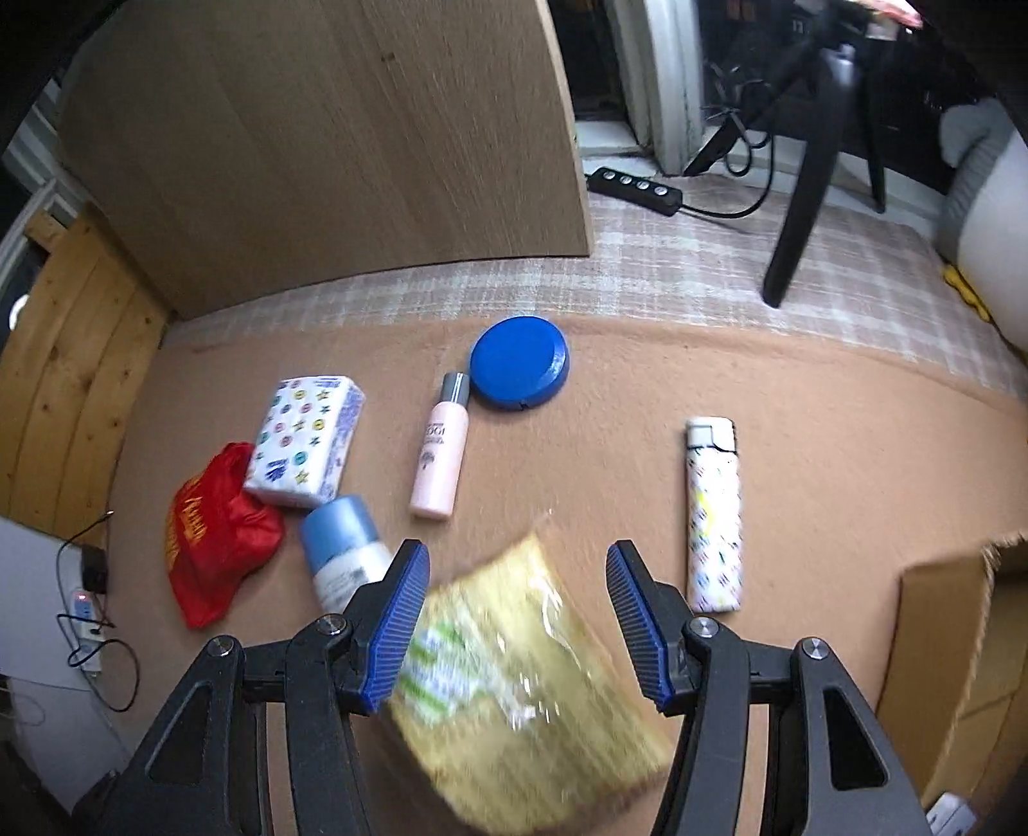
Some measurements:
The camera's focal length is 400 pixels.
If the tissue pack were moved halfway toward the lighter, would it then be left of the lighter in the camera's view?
yes
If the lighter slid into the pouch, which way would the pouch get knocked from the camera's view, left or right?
left
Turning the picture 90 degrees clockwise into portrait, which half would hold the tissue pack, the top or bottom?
top
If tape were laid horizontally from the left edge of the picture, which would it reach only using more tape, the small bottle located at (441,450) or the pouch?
the small bottle
